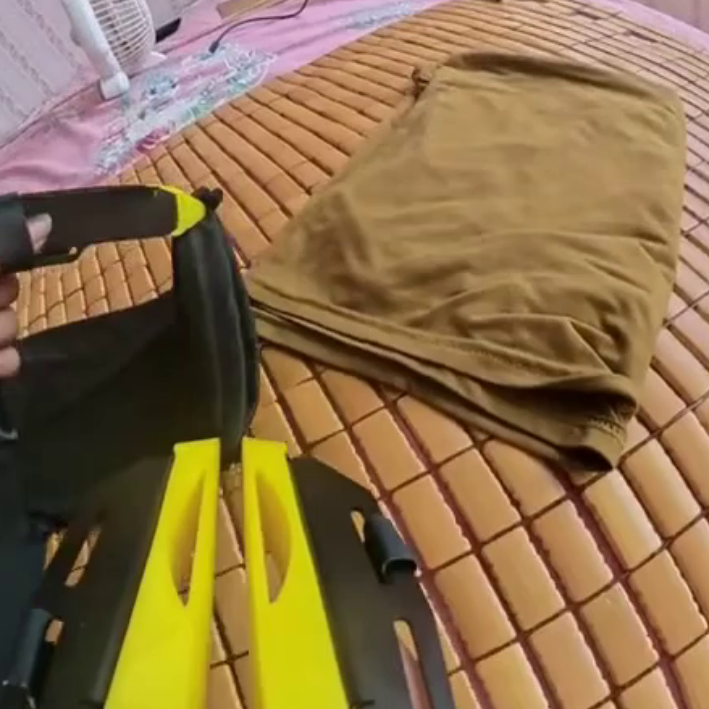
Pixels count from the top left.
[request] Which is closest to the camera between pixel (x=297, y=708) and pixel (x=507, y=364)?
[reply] pixel (x=297, y=708)
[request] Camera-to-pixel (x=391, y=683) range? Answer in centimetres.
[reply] roughly 5.7 cm
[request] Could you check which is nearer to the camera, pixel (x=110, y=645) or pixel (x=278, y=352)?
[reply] pixel (x=110, y=645)
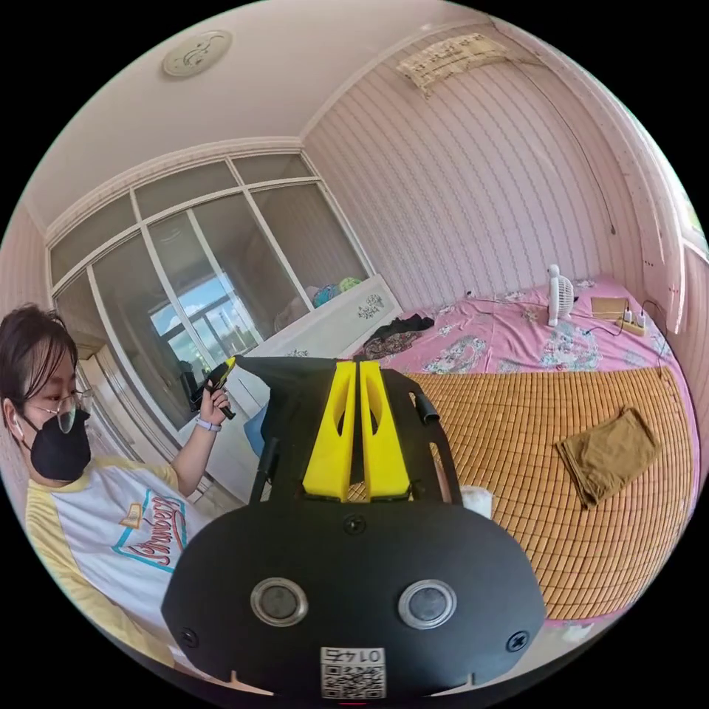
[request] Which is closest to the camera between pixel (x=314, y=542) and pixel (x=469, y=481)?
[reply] pixel (x=314, y=542)
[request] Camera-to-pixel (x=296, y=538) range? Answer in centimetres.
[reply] roughly 4.0 cm
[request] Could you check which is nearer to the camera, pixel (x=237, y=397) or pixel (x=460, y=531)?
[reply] pixel (x=460, y=531)
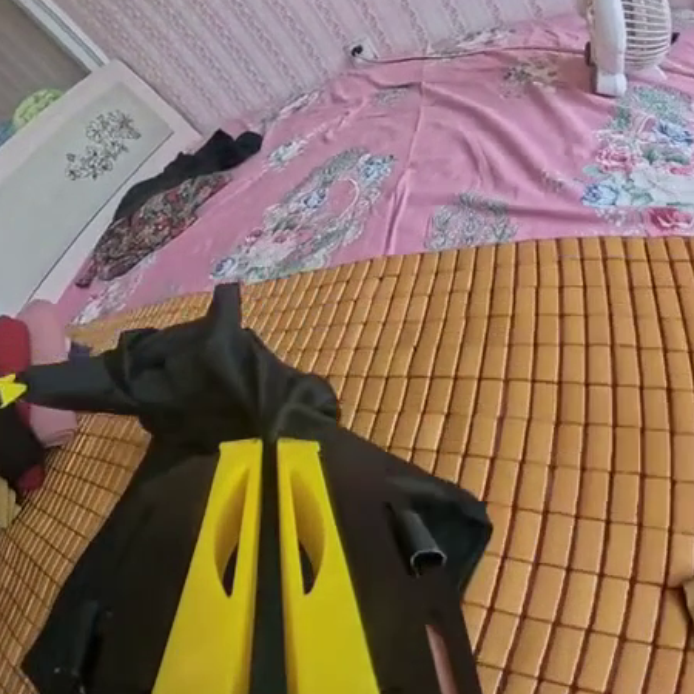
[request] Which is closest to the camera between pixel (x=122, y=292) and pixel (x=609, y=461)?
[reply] pixel (x=609, y=461)
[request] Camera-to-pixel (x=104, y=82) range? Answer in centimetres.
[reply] roughly 133.1 cm
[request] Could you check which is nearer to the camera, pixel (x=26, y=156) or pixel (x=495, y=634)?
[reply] pixel (x=495, y=634)
